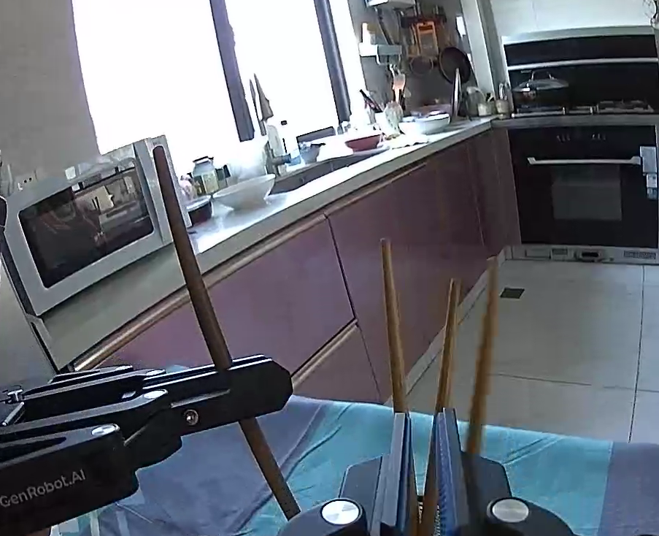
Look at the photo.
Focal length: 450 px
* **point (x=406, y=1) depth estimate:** 226 cm
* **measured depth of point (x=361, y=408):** 39 cm
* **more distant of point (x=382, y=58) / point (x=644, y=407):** point (x=382, y=58)
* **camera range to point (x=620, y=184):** 183 cm
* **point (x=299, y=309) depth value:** 108 cm
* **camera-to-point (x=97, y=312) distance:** 70 cm
